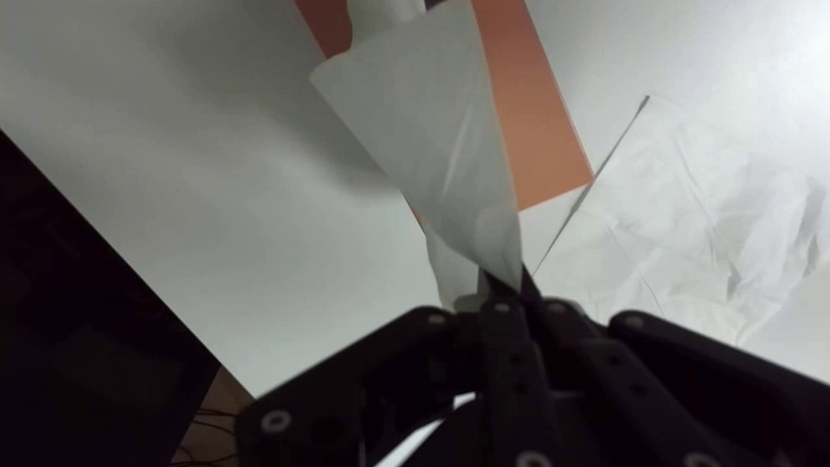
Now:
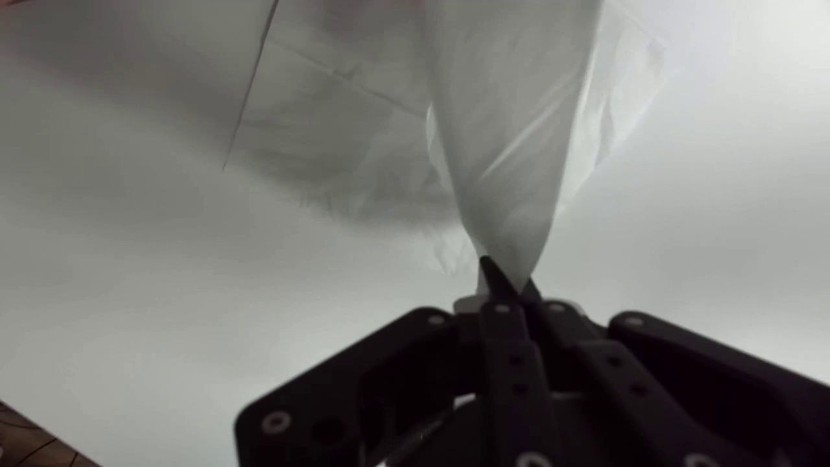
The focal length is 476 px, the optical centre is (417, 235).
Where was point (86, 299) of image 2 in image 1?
hidden
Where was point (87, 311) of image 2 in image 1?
hidden
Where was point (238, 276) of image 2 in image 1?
hidden
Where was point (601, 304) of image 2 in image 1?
hidden
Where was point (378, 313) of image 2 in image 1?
hidden
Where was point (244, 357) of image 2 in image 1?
hidden
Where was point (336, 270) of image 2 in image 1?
hidden
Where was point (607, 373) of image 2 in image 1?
on the gripper
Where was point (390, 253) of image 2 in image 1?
hidden
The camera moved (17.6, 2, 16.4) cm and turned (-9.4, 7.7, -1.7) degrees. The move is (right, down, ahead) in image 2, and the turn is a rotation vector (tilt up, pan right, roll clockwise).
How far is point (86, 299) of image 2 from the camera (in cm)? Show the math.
In image 1: hidden, so can't triangulate
Depth ≈ 39.9 cm
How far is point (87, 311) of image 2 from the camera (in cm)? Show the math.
In image 1: hidden, so can't triangulate
Depth ≈ 40.6 cm
